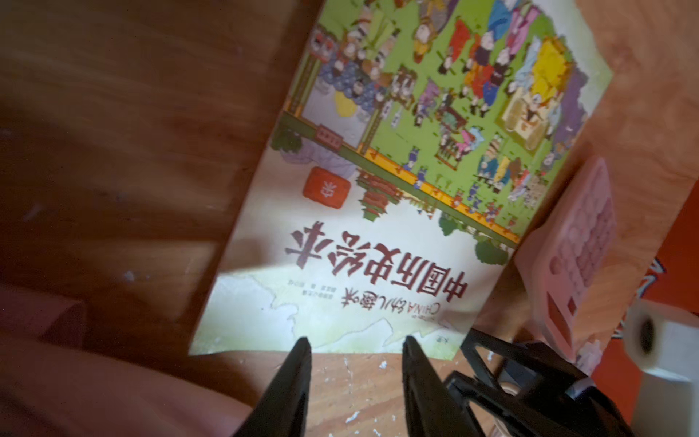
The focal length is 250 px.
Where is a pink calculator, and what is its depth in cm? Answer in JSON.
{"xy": [561, 252], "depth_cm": 19.4}
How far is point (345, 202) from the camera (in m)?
0.120
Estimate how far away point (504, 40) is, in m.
0.132
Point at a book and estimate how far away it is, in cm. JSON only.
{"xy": [442, 99], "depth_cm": 12.7}
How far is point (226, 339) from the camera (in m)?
0.112
